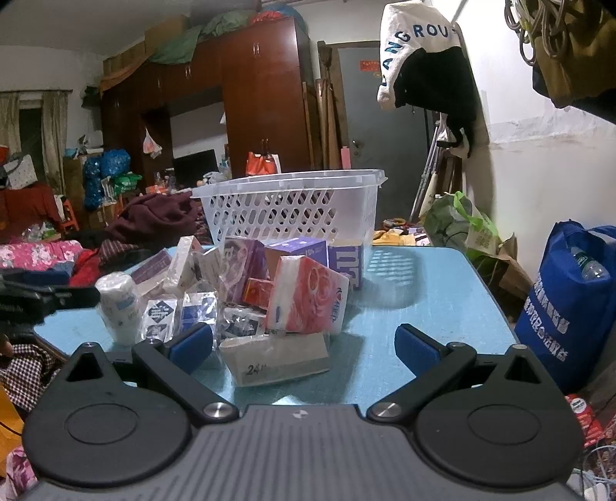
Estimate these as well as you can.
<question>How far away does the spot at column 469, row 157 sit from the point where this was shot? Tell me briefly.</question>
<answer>Along the camera's viewing axis, the spot at column 469, row 157 is 1240 mm out.</answer>
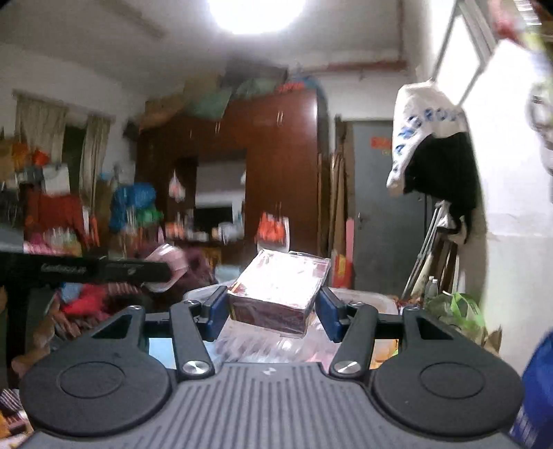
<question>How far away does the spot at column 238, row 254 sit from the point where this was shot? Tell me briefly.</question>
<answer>Along the camera's viewing axis, the spot at column 238, row 254 is 2769 mm out.</answer>
